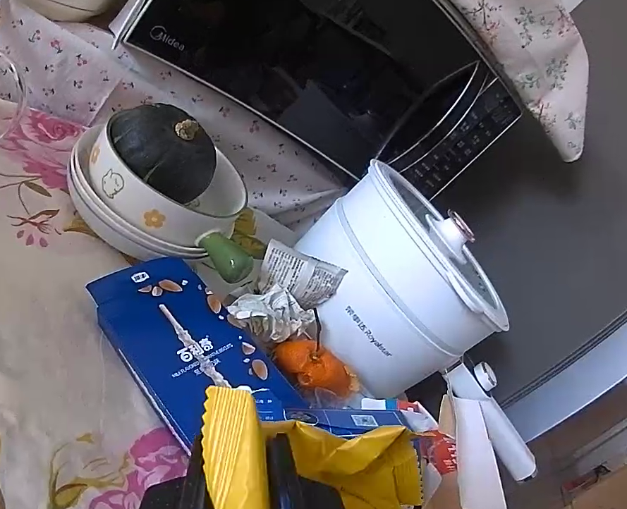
**Question:** The spot at [174, 174]: less than 200 millimeters from camera?
**Answer:** no

**Question:** The spot at [564, 179]: less than 1000 millimeters from camera?
**Answer:** yes

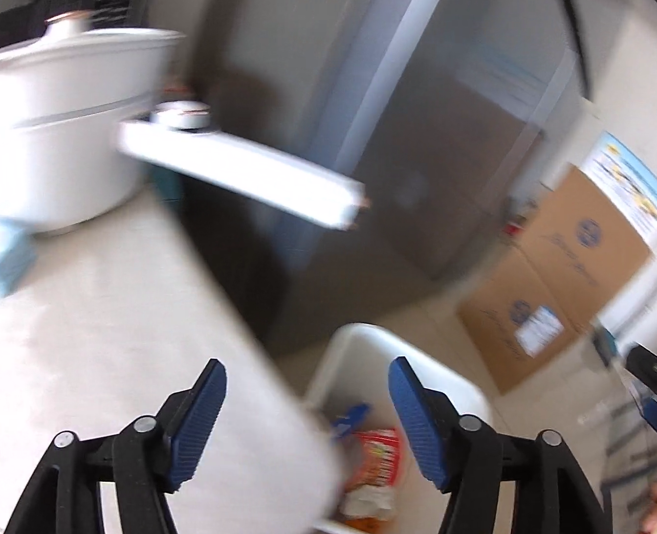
**Question:** The spot at [80, 195]: less than 400 millimeters from camera?
**Answer:** yes

**Question:** The spot at [257, 378]: less than 380 millimeters from camera?
**Answer:** yes

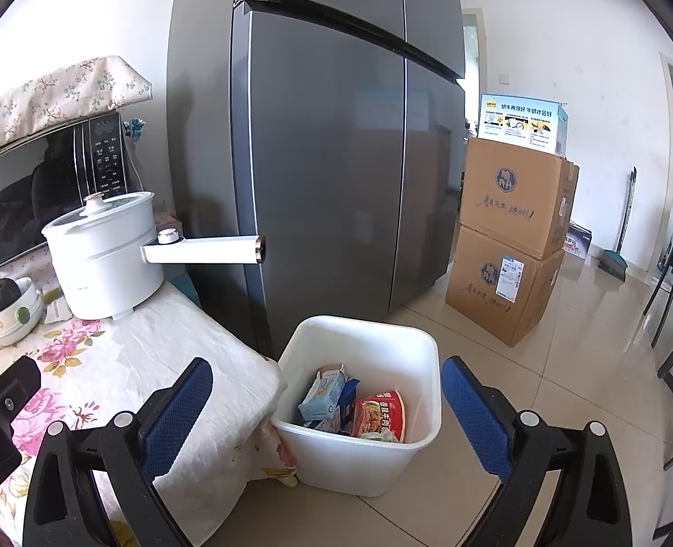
**Question:** The spot at [389, 514]: less than 880 millimeters from camera?
**Answer:** yes

**Question:** The spot at [479, 441]: less than 100 millimeters from camera?
**Answer:** yes

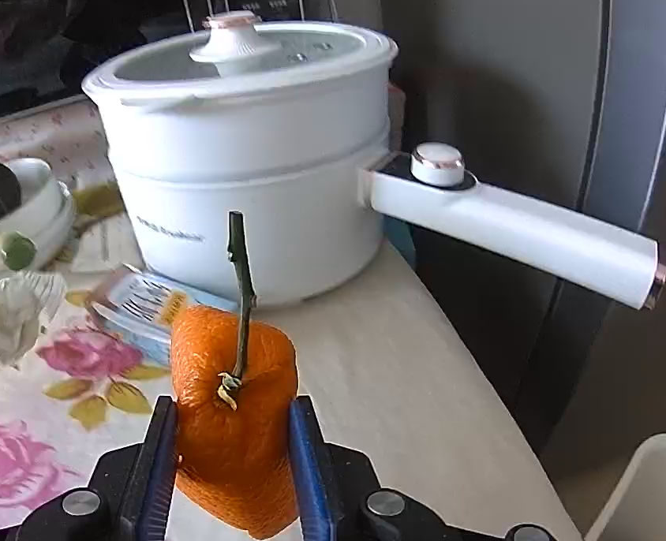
**Question:** The spot at [443, 465]: less than 150 millimeters from camera?
**Answer:** no

**Question:** The spot at [103, 333]: less than 200 millimeters from camera?
**Answer:** no

